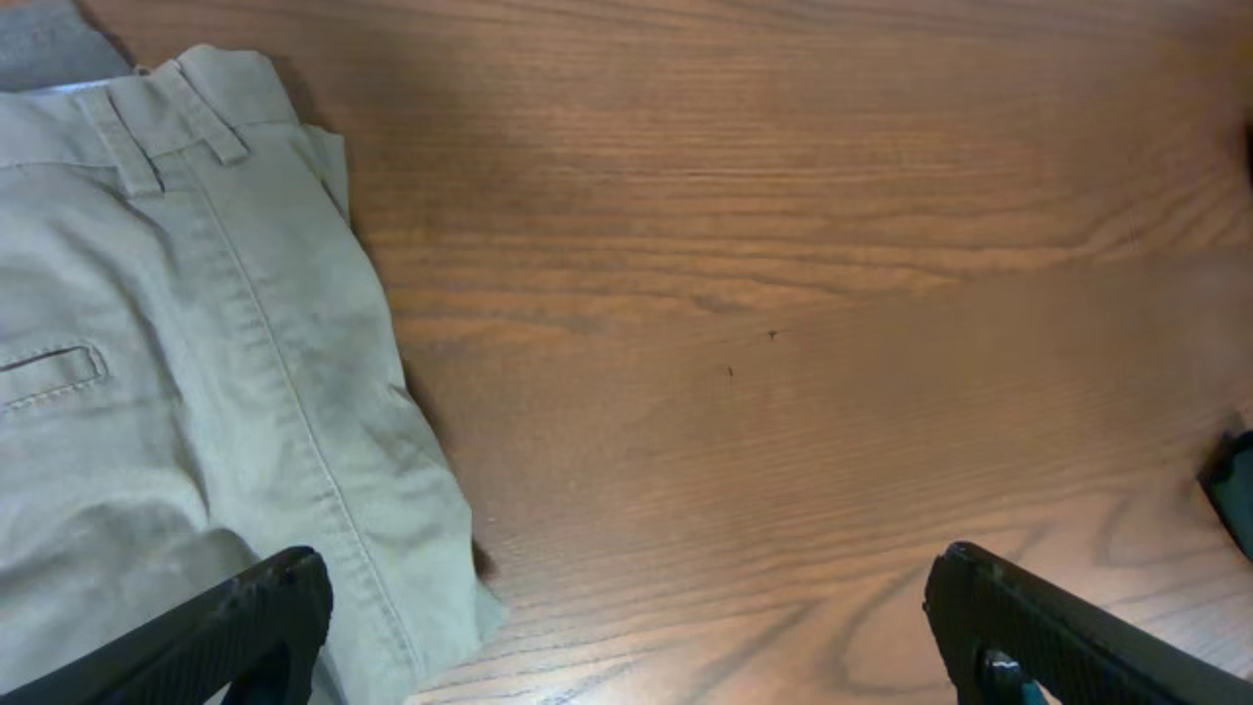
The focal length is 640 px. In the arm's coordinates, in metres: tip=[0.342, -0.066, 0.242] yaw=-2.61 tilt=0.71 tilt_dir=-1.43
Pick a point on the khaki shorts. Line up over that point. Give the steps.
Khaki shorts: at (216, 431)
Where the gripper would land: (473, 503)
Error right in the picture ≈ -0.103 m
Error up in the picture ≈ 0.029 m
Picture right, in the arm's axes = (cos(yaw), sin(yaw)) = (cos(-2.61), sin(-2.61)) = (-0.862, -0.507)
Picture up, in the arm's axes = (-sin(yaw), cos(yaw)) = (0.507, -0.862)
Move = error right × picture right + error up × picture up = -0.103 × (-0.862, -0.507) + 0.029 × (0.507, -0.862) = (0.103, 0.027) m
Goal = tip + move = (0.342, -0.066) + (0.103, 0.027) = (0.445, -0.039) m
Length of the move = √(0.103² + 0.027²) = 0.106 m
Lined up to begin with (within 0.02 m)? 0.106 ≥ 0.02, so no
